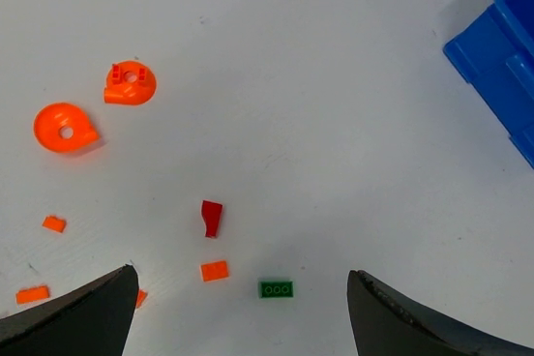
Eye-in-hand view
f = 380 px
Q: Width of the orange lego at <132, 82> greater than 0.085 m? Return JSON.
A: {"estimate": false}
